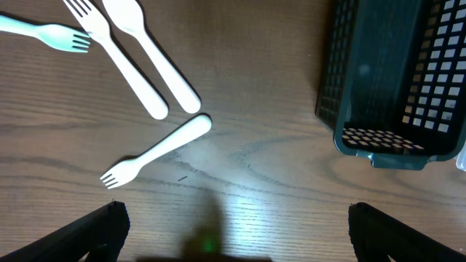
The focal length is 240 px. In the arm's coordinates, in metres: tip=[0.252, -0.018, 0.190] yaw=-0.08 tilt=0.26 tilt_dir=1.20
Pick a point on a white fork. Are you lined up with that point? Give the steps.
White fork: pixel (124, 172)
Going straight down, the gripper lands at: (221, 124)
Error right in the picture ≈ -0.124 m
Error up in the picture ≈ -0.059 m
Picture right, in the arm's axes = (cos(yaw), sin(yaw)) = (cos(-0.08), sin(-0.08)) = (0.997, -0.080)
Picture up, in the arm's axes = (-sin(yaw), cos(yaw)) = (0.080, 0.997)
Move = error right × picture right + error up × picture up = -0.124 × (0.997, -0.080) + (-0.059) × (0.080, 0.997) = (-0.128, -0.049) m
Goal = tip + move = (0.252, -0.018) + (-0.128, -0.049) = (0.124, -0.067) m
Length of the move = √((-0.128)² + (-0.049)²) = 0.137 m
Lined up (within 0.02 m)? 0.137 ≥ 0.02, so no
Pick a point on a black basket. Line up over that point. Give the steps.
Black basket: pixel (392, 102)
Going straight down, the gripper lands at: (221, 124)
Error right in the picture ≈ 0.214 m
Error up in the picture ≈ 0.029 m
Picture right, in the arm's axes = (cos(yaw), sin(yaw)) = (cos(-0.08), sin(-0.08)) = (0.997, -0.080)
Picture up, in the arm's axes = (-sin(yaw), cos(yaw)) = (0.080, 0.997)
Move = error right × picture right + error up × picture up = 0.214 × (0.997, -0.080) + 0.029 × (0.080, 0.997) = (0.216, 0.012) m
Goal = tip + move = (0.252, -0.018) + (0.216, 0.012) = (0.468, -0.006) m
Length of the move = √(0.216² + 0.012²) = 0.216 m
Lined up before moving (within 0.02 m)? 0.216 ≥ 0.02, so no
